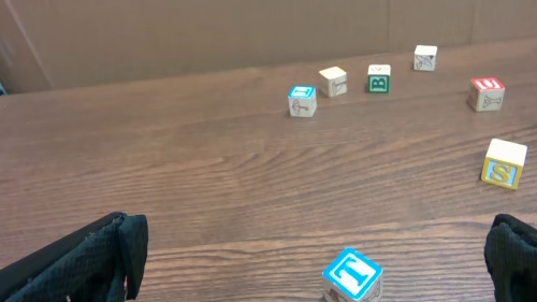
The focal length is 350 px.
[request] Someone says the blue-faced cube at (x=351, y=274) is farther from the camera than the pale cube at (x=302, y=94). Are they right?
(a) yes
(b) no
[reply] b
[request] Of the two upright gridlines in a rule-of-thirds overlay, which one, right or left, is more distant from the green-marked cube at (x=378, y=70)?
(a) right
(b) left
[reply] b
